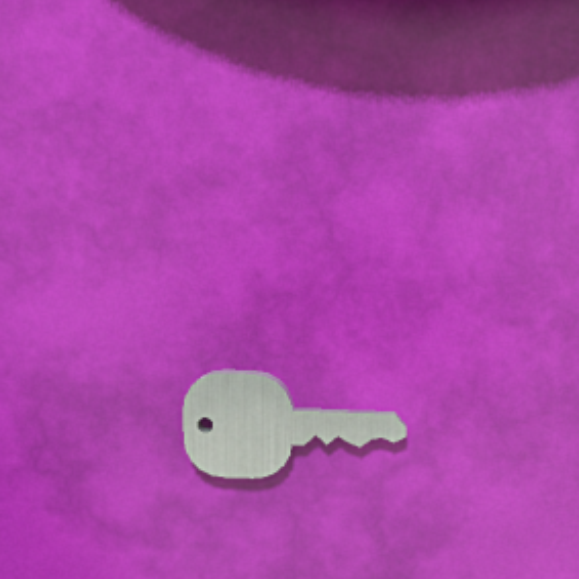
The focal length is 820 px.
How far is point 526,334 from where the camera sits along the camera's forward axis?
0.194m

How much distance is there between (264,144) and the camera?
19.6cm

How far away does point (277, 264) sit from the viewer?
0.656 ft

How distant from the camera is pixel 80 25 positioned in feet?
0.651

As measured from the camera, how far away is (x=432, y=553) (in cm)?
20.5

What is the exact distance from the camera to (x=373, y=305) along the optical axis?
19.8 cm

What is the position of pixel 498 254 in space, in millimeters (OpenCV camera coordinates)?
(50, -8, 193)

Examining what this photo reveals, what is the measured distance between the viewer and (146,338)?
0.679ft

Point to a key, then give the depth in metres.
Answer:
(266, 424), 0.202 metres

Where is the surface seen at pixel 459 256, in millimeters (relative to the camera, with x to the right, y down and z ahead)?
(41, -8, 194)

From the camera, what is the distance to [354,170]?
194 millimetres
